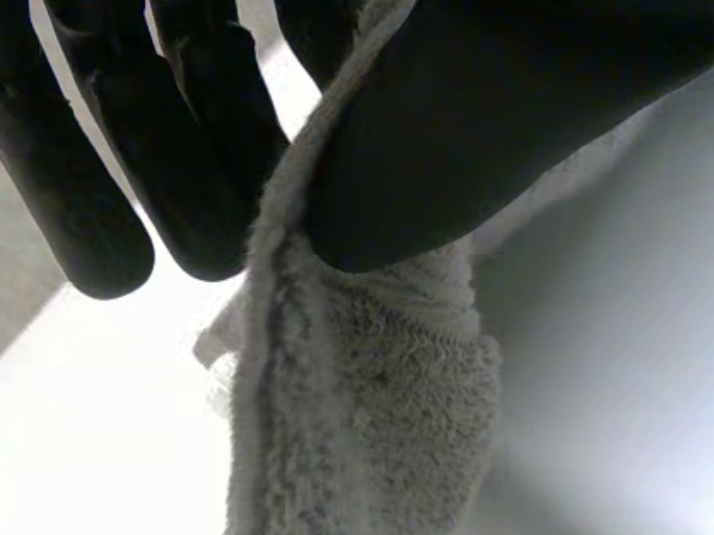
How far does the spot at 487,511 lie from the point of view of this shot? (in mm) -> Somewhere near 242 mm.
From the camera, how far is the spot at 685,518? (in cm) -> Its depth is about 20.6 cm.
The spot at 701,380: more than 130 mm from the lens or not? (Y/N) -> Y.
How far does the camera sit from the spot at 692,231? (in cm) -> Around 26.2 cm.
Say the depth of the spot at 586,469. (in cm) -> Maybe 23.1 cm.
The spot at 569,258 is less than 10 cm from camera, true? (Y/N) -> N.
